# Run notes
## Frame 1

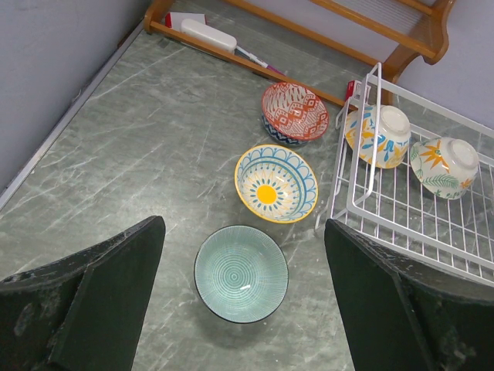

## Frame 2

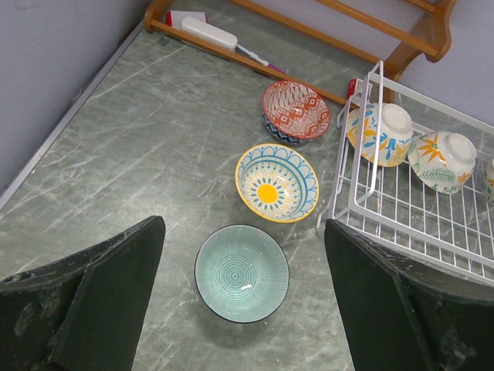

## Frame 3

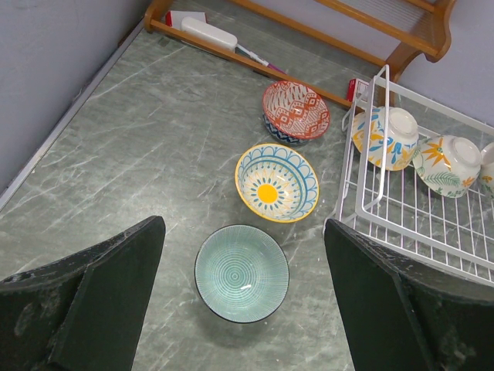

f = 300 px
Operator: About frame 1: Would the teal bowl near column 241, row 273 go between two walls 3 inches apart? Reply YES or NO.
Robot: NO
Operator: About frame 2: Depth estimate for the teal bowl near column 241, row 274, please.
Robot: The teal bowl near column 241, row 274 sits about 15 inches away.
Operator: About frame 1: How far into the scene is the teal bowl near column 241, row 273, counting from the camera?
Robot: Roughly 15 inches.
